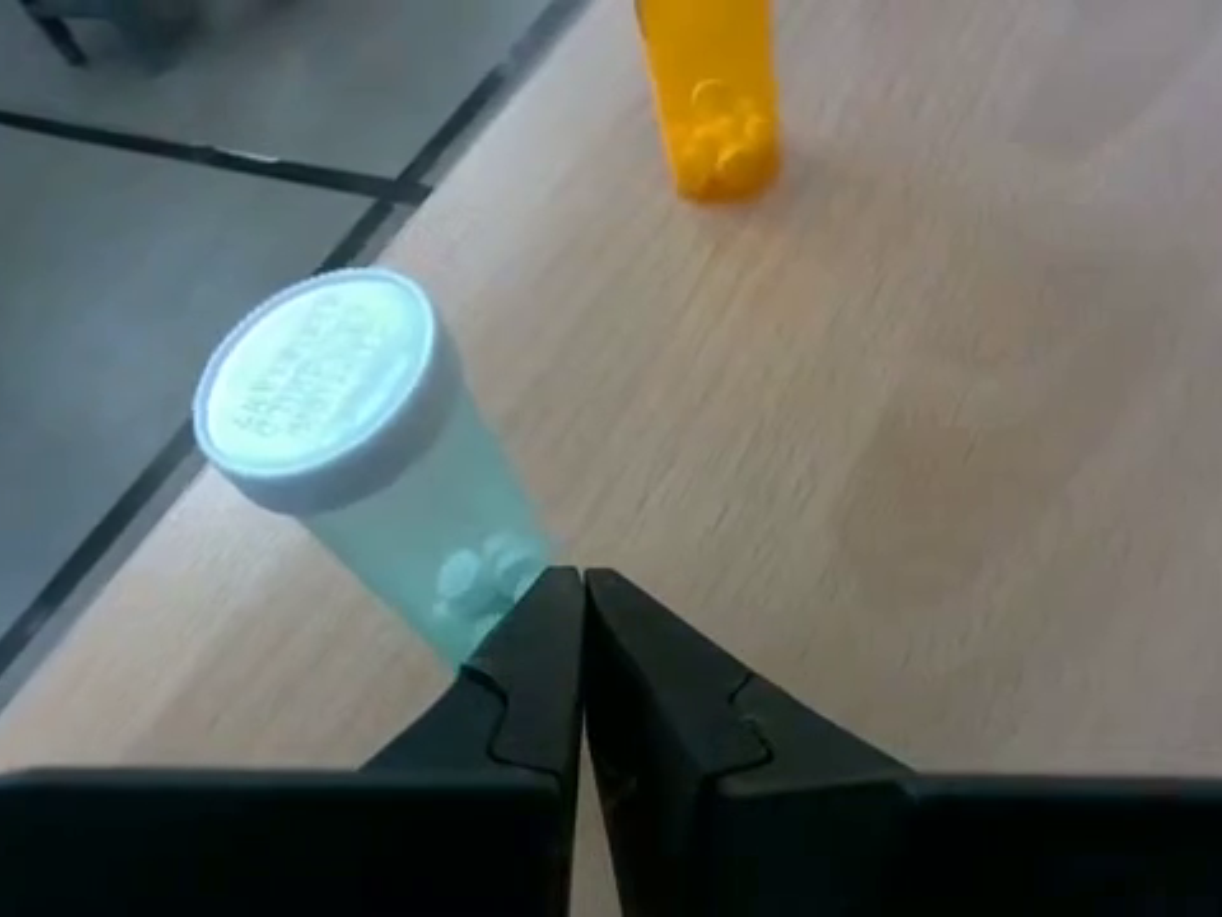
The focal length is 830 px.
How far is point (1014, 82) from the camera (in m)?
0.158
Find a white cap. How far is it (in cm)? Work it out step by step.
Pixel: (329, 385)
Edge pixels: (237, 483), (424, 296)
Size in pixels = sqrt((424 - 237)^2 + (483 - 296)^2) = 264 px
Actual size ≈ 2.4 cm
Distance = focal length * actual size / size in pixels = 830 * 2.4 / 264 = 7.5 cm
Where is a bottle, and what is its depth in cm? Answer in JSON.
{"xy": [347, 436], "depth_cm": 7.1}
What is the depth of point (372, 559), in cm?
9.0
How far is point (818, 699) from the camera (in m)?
0.107
